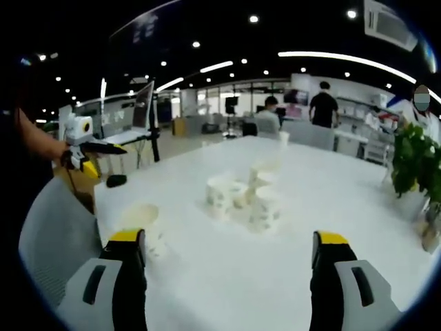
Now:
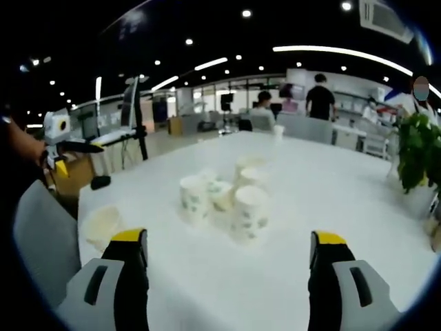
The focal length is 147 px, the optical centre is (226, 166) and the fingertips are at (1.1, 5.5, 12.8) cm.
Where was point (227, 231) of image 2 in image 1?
[245, 224]
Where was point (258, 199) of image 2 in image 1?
[274, 196]
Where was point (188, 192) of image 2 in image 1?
[215, 191]
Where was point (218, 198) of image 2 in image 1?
[237, 197]
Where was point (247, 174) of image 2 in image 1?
[262, 177]
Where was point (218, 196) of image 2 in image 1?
[237, 195]
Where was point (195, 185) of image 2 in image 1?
[220, 184]
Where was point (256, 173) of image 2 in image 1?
[269, 176]
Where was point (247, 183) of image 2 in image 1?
[262, 185]
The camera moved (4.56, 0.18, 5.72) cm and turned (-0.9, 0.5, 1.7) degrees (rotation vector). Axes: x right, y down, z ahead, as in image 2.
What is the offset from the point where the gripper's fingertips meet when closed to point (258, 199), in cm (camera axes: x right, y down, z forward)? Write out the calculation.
Match in image 1: (274, 196)
Lens distortion: too large to triangulate
Depth ≈ 21.2 cm
Right of the camera ≈ 4.8 cm
Down from the camera ≈ 4.8 cm
From the fingertips = (right, down, depth) − fingertips = (4.8, 4.8, 21.2) − (1.1, 5.5, 12.8) = (3.7, -0.7, 8.4) cm
Would the fingertips close on that exact spot? no
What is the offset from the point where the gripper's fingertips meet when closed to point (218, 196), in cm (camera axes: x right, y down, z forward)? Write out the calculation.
Match in image 1: (237, 195)
Lens distortion: too large to triangulate
Depth ≈ 29.2 cm
Right of the camera = (x − centre x) × depth ÷ focal length = (218 − 226) × 29.2 ÷ 147 = -1.6 cm
Down from the camera = (y − centre y) × depth ÷ focal length = (196 − 166) × 29.2 ÷ 147 = 6.0 cm
From the fingertips = (right, down, depth) − fingertips = (-1.6, 6.0, 29.2) − (1.1, 5.5, 12.8) = (-2.7, 0.5, 16.4) cm
Would the fingertips close on that exact spot? no
